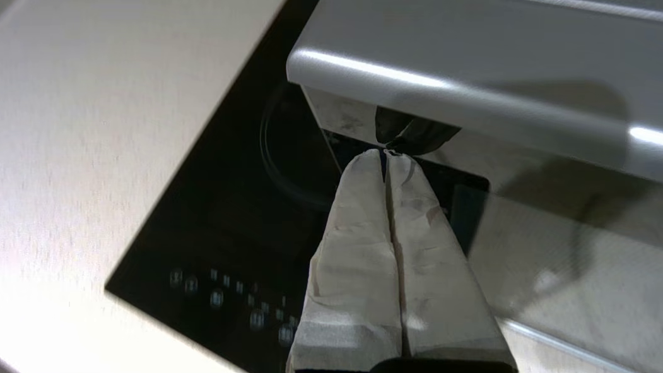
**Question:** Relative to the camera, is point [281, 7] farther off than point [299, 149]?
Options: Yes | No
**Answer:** Yes

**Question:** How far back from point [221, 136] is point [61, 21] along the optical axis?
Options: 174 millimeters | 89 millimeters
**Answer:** 174 millimeters

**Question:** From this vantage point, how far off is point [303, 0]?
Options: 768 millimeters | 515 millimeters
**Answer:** 515 millimeters

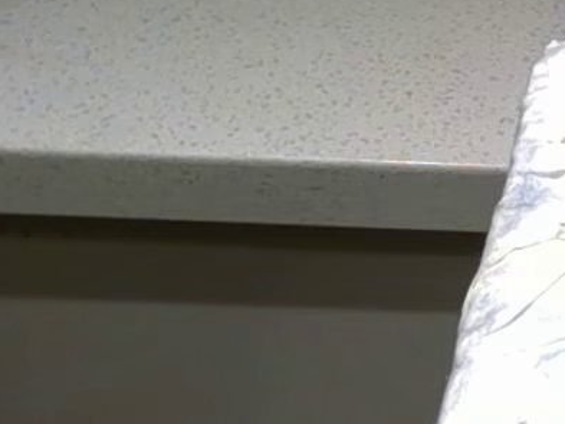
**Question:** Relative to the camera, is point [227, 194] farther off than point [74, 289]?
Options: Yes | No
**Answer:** No

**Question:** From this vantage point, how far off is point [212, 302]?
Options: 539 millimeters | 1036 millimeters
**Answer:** 539 millimeters

